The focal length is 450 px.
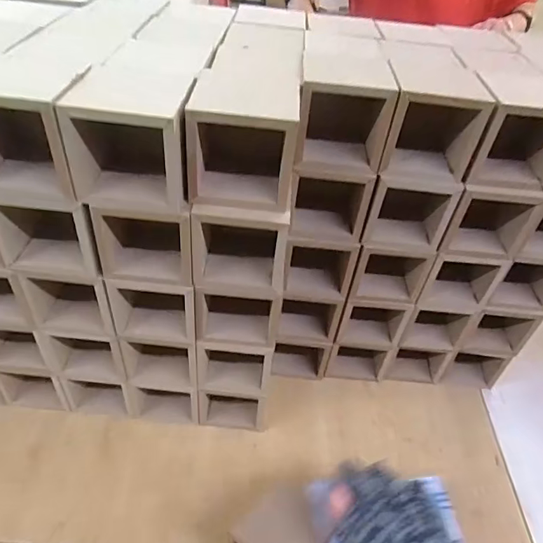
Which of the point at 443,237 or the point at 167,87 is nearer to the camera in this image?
the point at 167,87

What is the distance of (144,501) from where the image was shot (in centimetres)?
37.9

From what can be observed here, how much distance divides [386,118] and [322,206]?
9.8 centimetres

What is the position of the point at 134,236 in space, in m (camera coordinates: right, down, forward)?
(-0.097, -0.025, 0.320)

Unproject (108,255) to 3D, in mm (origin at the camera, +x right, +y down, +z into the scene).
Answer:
(-110, -11, 304)

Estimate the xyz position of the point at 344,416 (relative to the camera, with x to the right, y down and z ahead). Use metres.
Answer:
(0.074, 0.145, 0.453)

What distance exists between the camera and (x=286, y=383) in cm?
46.6

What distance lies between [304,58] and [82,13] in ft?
0.60

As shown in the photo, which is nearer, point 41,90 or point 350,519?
point 41,90

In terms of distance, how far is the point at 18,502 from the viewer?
0.37 metres

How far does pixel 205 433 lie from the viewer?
42.0 cm

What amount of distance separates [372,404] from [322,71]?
1.066 ft

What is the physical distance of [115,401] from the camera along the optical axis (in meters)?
0.43

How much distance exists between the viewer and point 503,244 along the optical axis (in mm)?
369

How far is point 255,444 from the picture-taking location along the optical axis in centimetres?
42.1

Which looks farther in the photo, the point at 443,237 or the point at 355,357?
the point at 355,357

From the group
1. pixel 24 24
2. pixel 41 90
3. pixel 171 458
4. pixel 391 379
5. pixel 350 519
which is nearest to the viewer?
pixel 41 90

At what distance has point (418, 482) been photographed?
1.073 feet

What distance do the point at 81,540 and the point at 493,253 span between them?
404 mm

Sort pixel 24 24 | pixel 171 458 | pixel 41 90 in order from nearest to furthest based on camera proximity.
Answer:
1. pixel 41 90
2. pixel 24 24
3. pixel 171 458

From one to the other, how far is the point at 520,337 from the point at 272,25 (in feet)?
1.20

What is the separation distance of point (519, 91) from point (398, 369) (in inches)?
11.60

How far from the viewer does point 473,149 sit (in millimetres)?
311
